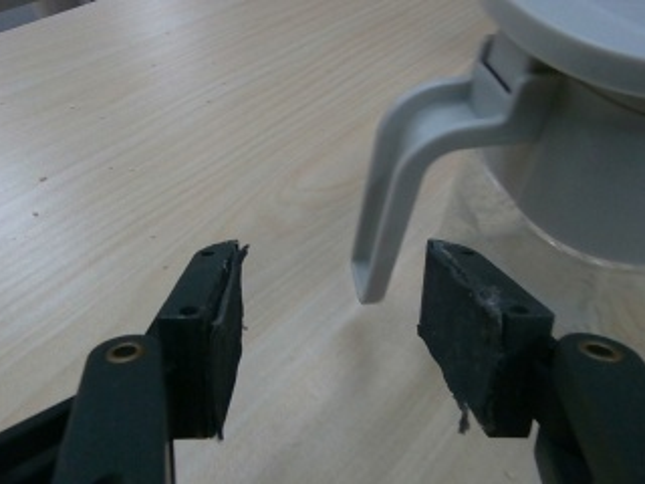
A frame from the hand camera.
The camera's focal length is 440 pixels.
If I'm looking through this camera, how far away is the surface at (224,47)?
0.313 metres
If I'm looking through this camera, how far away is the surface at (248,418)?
0.142 metres
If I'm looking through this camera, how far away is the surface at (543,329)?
0.071 metres
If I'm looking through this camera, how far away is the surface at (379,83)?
0.285 metres
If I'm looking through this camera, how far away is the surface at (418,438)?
0.141 metres
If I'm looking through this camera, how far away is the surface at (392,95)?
0.275 metres
